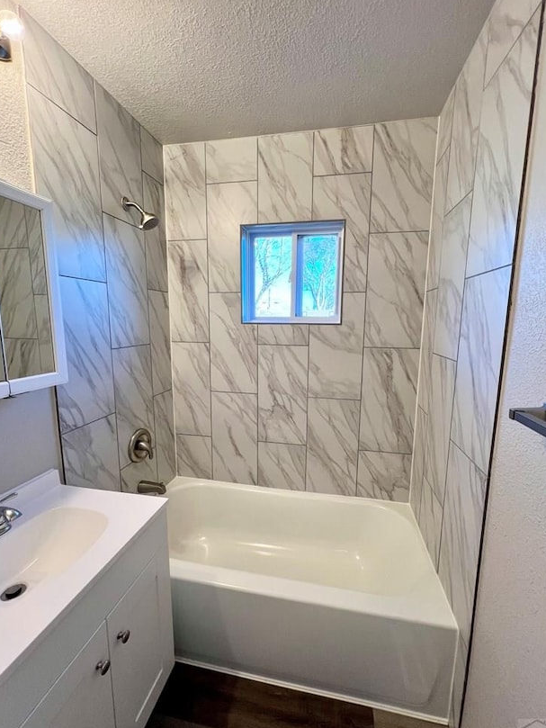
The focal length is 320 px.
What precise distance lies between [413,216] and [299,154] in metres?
0.71

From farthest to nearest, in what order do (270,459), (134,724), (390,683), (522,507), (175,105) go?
(270,459) → (175,105) → (390,683) → (134,724) → (522,507)

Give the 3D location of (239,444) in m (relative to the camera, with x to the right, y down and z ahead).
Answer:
(-0.22, 0.52, 2.12)

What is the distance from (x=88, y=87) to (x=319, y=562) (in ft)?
8.63

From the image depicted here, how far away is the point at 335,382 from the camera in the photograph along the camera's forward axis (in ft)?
6.33

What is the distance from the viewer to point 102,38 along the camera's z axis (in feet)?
3.98

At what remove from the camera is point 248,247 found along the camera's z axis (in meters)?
2.02

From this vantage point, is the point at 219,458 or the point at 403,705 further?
the point at 219,458

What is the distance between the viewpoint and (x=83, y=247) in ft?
4.55

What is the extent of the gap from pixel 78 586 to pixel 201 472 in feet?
4.75

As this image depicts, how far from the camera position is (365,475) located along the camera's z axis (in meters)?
1.98

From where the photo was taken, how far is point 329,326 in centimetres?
189

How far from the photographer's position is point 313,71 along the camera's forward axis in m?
1.35

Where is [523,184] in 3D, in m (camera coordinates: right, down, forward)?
(0.66, -0.47, 0.84)

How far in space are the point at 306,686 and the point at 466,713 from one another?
59 cm

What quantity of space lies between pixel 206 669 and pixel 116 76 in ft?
8.46

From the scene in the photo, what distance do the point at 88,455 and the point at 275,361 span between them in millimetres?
1080

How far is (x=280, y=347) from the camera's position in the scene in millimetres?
1972

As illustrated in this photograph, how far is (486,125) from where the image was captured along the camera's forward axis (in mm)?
1083

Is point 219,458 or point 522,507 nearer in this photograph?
point 522,507

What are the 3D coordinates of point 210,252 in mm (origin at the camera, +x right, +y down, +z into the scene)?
(-375, -674, 1973)

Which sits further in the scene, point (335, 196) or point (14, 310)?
point (335, 196)

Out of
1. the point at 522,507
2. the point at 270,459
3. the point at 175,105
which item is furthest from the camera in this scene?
the point at 270,459
